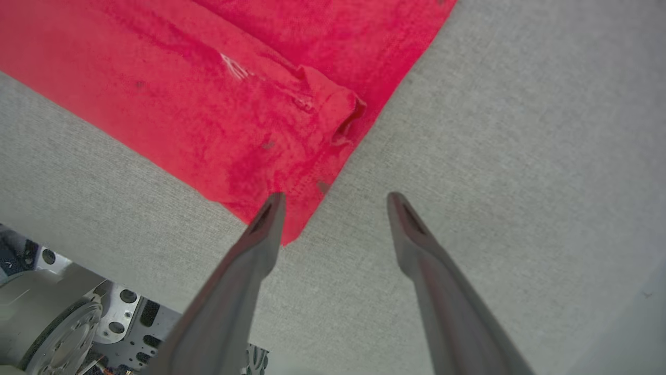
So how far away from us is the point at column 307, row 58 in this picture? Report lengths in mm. 137
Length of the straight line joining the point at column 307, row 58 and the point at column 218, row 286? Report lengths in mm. 119
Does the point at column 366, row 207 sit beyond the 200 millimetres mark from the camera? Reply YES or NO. NO
